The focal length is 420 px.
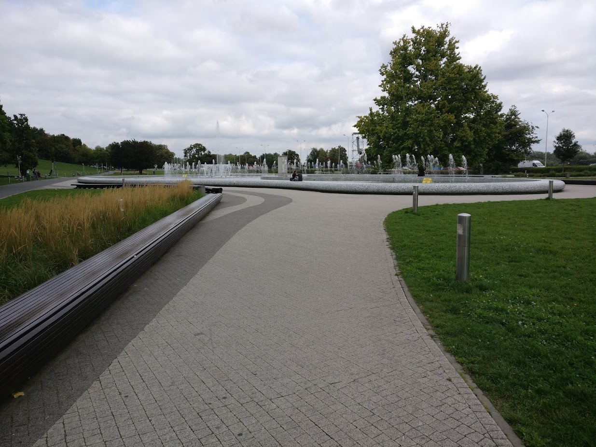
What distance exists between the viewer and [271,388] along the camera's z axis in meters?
3.22

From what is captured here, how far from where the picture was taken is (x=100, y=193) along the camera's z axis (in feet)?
36.7

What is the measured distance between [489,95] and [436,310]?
3359 cm

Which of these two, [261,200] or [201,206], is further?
[261,200]

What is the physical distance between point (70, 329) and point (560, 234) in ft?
30.0

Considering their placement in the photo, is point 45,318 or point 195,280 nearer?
point 45,318

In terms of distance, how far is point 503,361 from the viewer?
3570mm

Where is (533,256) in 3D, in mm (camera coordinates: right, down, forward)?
(3961, 556, 7039)

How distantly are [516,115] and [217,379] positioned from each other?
6301 centimetres

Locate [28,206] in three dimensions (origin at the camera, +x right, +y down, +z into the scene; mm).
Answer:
(-5313, -337, 8242)

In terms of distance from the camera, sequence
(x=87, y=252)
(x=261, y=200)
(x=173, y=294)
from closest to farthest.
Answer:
1. (x=173, y=294)
2. (x=87, y=252)
3. (x=261, y=200)

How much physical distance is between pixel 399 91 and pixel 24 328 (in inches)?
1317

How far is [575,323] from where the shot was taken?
431 cm

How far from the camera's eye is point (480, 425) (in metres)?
2.76

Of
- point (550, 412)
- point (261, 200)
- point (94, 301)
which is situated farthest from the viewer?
point (261, 200)

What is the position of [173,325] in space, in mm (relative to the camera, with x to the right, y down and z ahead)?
(-1361, 1110, 4574)

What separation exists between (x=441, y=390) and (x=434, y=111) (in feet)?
104

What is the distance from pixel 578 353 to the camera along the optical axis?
145 inches

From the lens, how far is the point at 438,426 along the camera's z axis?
108 inches

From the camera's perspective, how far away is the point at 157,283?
20.4 ft

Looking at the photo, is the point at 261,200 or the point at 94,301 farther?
the point at 261,200

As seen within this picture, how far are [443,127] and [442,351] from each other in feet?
102

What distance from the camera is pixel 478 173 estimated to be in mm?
58125
